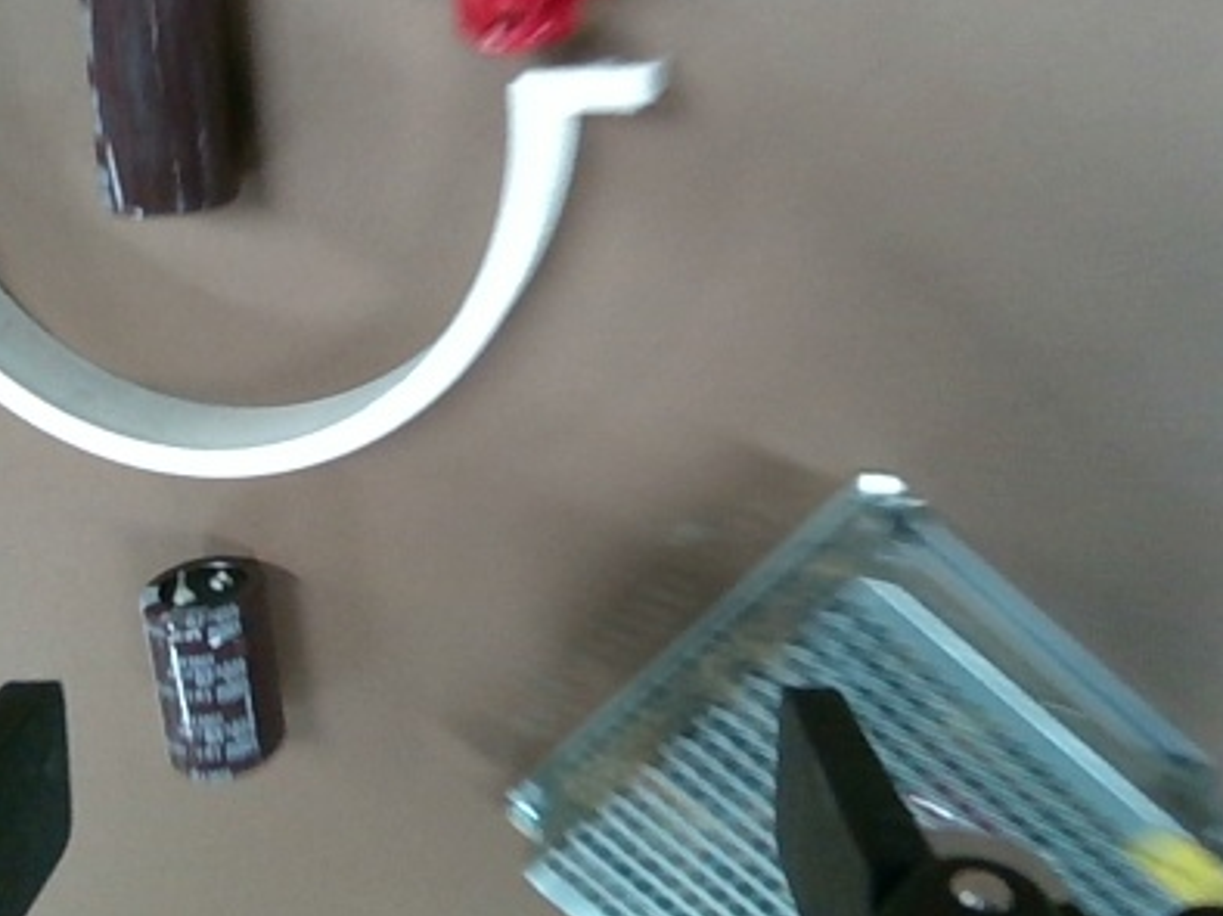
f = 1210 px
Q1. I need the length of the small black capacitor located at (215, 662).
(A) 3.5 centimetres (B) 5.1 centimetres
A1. B

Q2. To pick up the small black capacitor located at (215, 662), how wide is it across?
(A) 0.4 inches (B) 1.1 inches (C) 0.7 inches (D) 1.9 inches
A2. B

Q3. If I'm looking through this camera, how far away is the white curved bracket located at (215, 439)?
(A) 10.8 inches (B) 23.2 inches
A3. A

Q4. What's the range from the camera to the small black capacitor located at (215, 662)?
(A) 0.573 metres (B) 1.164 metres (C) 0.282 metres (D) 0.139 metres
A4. C

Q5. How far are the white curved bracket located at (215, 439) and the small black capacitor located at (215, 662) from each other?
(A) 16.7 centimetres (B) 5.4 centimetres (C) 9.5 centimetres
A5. B

